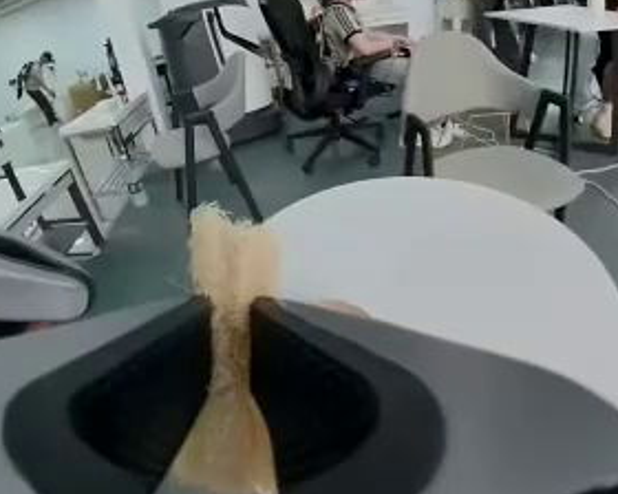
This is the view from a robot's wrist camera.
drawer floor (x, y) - Drawer floor not visible
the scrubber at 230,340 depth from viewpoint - 115mm
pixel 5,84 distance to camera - 3326mm
